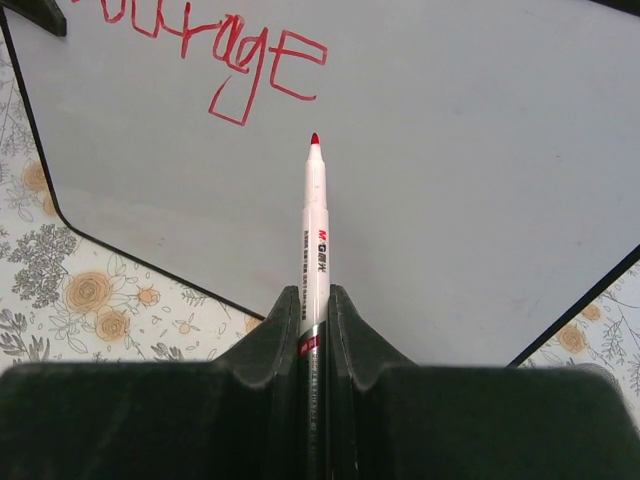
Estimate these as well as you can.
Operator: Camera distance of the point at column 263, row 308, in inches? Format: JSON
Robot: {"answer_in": 13.8}
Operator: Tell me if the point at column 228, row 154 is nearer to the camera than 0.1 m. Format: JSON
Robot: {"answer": false}
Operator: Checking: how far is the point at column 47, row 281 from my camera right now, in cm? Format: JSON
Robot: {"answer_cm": 36.0}
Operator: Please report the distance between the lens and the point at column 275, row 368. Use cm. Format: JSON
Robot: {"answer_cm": 7.0}
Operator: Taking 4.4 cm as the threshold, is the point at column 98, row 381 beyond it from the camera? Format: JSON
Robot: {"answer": false}
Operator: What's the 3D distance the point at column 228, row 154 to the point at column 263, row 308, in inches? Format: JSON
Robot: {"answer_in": 5.7}
